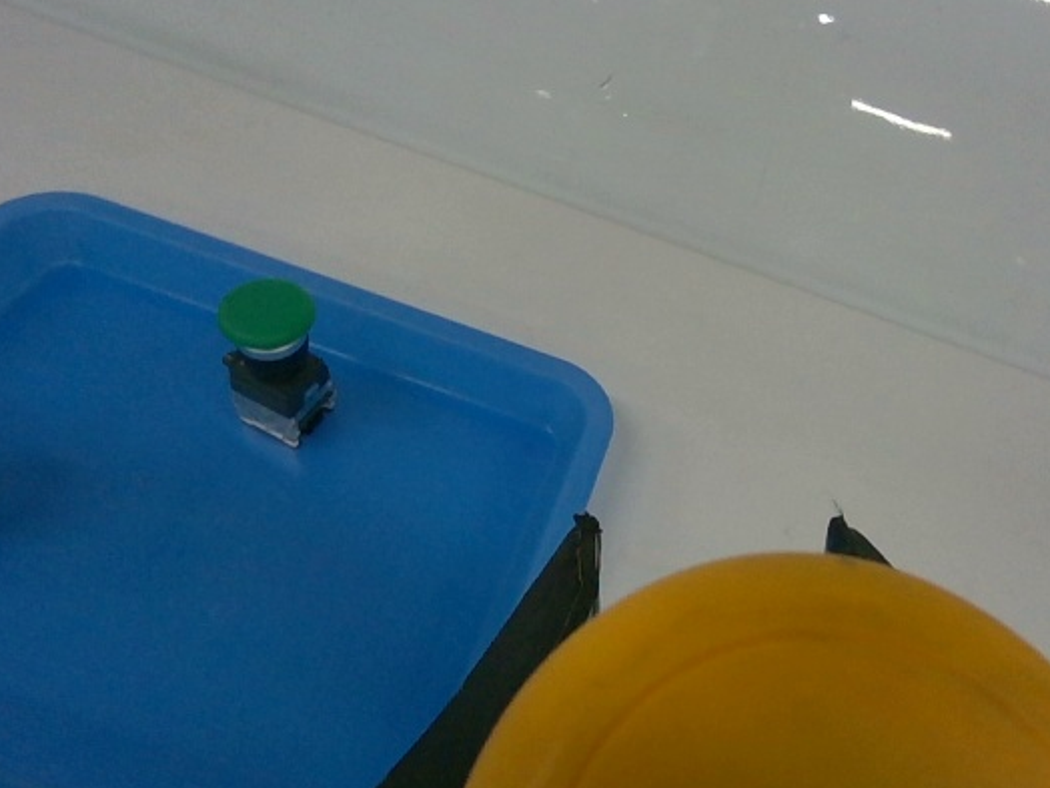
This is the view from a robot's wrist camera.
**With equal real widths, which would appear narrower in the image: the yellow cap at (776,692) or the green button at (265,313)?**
the green button

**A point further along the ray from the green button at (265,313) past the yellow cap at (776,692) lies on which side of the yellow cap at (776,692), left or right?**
right

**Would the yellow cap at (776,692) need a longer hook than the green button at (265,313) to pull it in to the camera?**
no

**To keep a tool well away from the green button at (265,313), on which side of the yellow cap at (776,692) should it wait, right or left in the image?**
right

